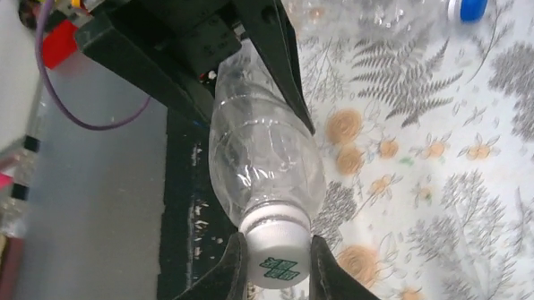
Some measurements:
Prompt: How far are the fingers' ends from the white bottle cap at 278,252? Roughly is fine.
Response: Right now, the white bottle cap at 278,252 is 1 cm from the gripper tips.

